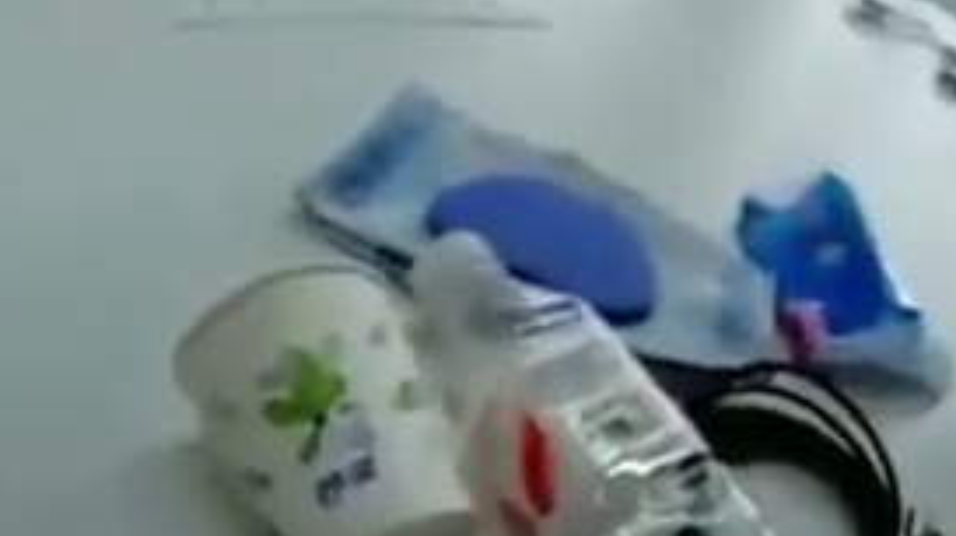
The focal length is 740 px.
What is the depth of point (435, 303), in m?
0.272
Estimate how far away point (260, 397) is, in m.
0.186
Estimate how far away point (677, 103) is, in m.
0.531
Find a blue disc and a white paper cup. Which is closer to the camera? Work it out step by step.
Blue disc: at (551, 236), depth ≈ 34.1 cm
White paper cup: at (302, 376), depth ≈ 18.7 cm
Depths: 18.7 < 34.1
Closer: white paper cup
